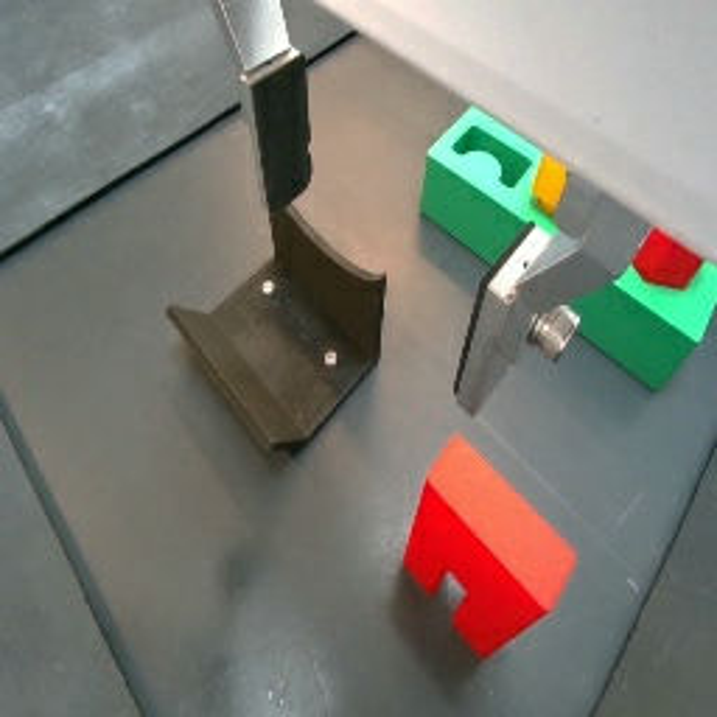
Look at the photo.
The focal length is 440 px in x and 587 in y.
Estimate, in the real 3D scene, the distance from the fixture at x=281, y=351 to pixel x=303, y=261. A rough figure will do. 56 mm
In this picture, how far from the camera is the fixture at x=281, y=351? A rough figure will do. 340 mm
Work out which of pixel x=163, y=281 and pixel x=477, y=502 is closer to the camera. pixel x=477, y=502
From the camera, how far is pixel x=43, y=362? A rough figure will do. 343 mm
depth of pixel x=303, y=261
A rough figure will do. 347 mm
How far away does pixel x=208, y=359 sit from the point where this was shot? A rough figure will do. 300 mm
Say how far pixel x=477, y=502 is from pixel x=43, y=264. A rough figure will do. 402 mm
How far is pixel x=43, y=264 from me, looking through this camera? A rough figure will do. 389 mm
